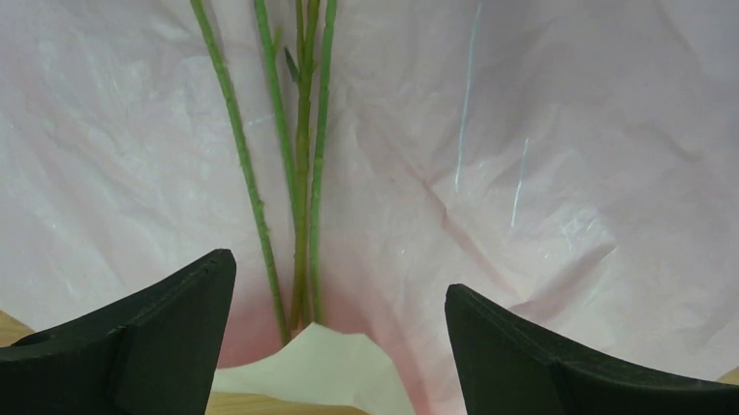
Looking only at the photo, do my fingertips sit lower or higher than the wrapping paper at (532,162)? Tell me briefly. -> In the photo, the fingertips appear lower than the wrapping paper at (532,162).
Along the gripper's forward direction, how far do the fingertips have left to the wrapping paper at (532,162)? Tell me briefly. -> The wrapping paper at (532,162): 0.109 m.
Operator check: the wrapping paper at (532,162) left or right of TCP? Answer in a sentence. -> For the wrapping paper at (532,162), it's right.
